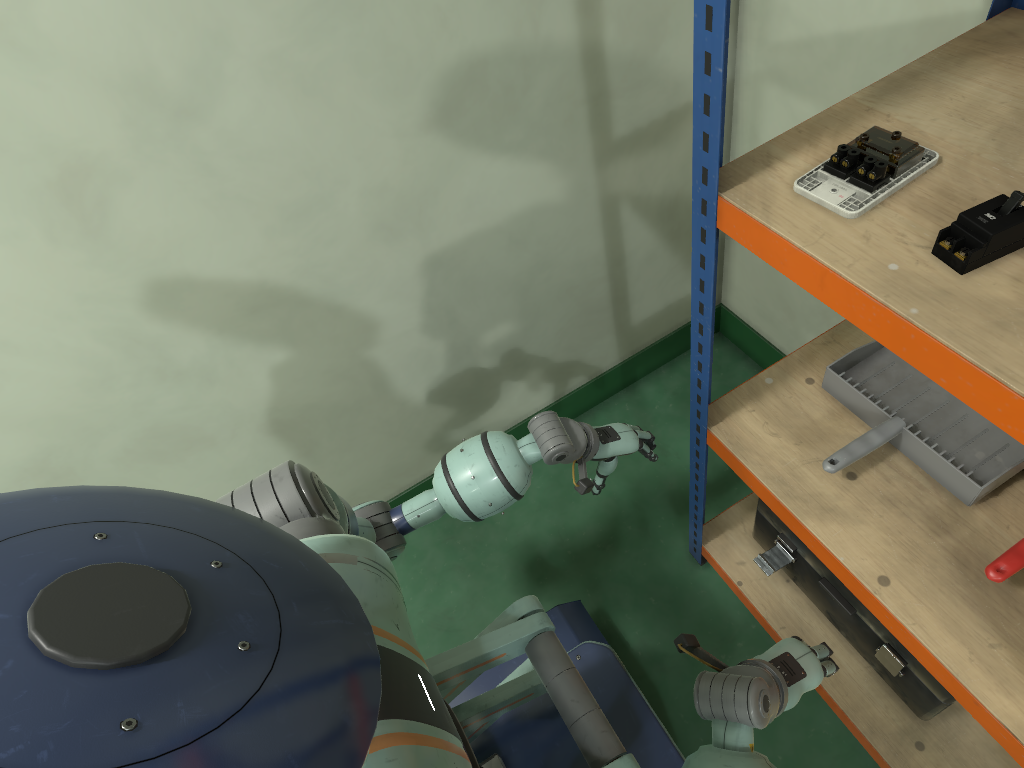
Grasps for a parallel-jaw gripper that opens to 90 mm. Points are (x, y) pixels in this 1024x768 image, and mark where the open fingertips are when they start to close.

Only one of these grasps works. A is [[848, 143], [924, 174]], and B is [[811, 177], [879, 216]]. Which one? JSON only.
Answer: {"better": "A", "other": "slips"}

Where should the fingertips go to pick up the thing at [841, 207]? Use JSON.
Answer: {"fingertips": [[833, 149], [899, 195]]}

